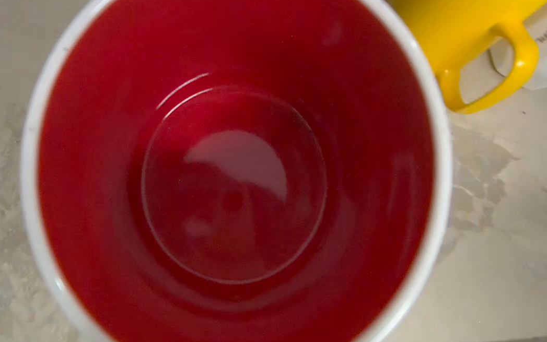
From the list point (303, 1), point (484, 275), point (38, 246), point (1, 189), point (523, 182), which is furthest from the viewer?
point (523, 182)

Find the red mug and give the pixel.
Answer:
(233, 169)

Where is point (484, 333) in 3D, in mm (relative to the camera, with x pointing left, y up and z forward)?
(-139, -101, 250)

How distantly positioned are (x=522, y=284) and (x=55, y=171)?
30.3 cm

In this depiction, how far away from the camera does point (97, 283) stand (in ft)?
0.237

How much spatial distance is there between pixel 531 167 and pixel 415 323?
156 mm

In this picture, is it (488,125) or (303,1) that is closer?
(303,1)

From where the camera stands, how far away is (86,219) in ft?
0.268

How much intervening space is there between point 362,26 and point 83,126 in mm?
68

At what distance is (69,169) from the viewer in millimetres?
77

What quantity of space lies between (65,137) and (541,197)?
332 millimetres

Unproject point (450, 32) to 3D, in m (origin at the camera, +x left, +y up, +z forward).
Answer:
(-0.111, 0.083, 0.233)

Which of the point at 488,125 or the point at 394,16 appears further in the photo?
the point at 488,125

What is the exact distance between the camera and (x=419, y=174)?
0.257 ft

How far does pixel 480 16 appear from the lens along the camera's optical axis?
0.710ft

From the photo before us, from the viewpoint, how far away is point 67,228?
0.234 ft

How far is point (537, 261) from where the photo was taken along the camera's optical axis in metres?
0.274

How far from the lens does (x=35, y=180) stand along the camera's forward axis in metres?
0.065
